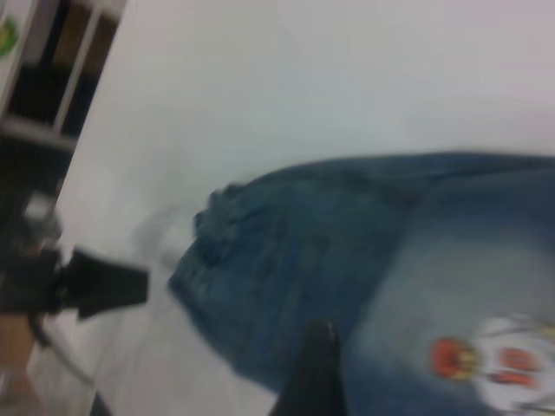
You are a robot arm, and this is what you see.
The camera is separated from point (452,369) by 0.330 metres.
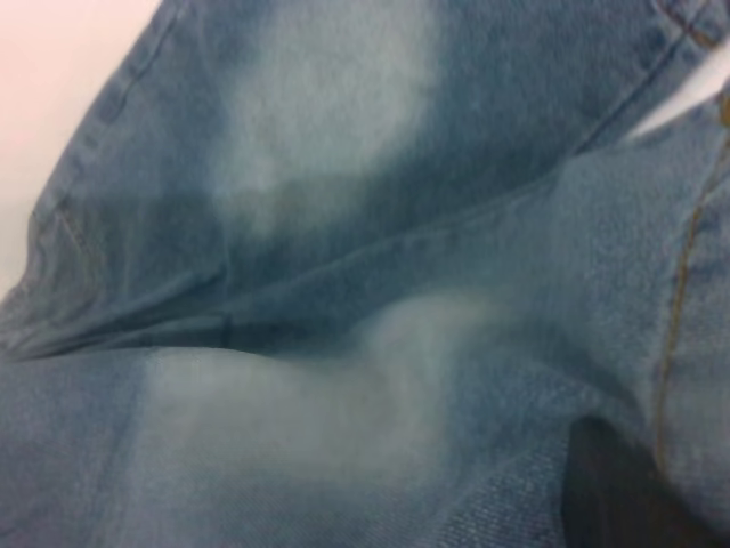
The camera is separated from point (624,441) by 0.114 metres.
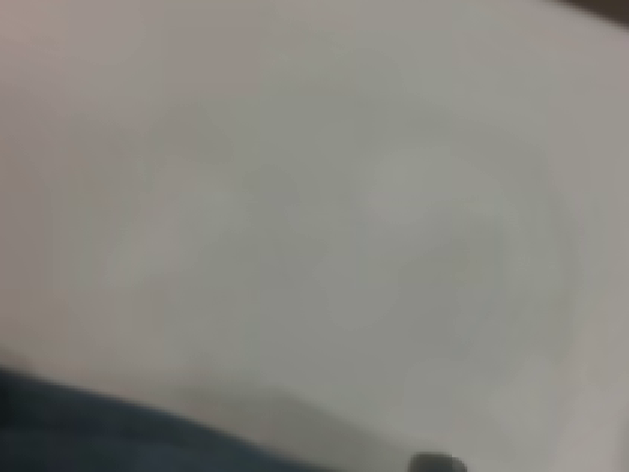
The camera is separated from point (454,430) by 0.344 metres.
